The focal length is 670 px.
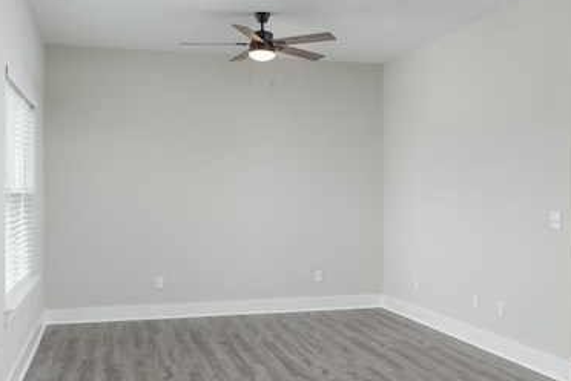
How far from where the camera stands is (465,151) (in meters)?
6.10

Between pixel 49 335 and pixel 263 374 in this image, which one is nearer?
pixel 263 374

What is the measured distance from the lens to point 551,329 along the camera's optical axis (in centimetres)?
483

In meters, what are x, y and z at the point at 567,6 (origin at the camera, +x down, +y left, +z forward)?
(-1.32, -2.03, 4.74)

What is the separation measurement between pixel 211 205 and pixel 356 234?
1.76m

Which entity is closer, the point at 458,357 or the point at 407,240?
the point at 458,357

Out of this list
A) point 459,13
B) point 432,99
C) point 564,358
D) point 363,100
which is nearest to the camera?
point 564,358

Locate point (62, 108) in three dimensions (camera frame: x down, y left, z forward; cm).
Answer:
(-85, 231, 719)

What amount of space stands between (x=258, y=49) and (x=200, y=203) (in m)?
2.55

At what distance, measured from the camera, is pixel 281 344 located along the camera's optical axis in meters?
5.99

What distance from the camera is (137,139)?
24.2ft

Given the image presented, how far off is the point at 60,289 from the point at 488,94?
4.69m

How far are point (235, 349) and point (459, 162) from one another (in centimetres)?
266

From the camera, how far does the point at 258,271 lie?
7673 millimetres

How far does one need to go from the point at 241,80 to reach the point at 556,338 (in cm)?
444

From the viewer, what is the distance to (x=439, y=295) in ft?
21.5

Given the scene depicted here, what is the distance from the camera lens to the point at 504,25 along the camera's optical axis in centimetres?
551

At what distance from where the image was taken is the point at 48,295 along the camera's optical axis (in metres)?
7.09

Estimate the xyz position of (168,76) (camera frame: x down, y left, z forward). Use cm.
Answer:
(-124, 126, 745)

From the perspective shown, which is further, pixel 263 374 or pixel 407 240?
pixel 407 240

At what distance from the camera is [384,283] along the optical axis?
7974 millimetres

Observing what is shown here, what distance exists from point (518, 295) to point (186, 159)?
12.8ft

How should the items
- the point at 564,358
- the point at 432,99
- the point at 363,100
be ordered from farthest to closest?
the point at 363,100, the point at 432,99, the point at 564,358
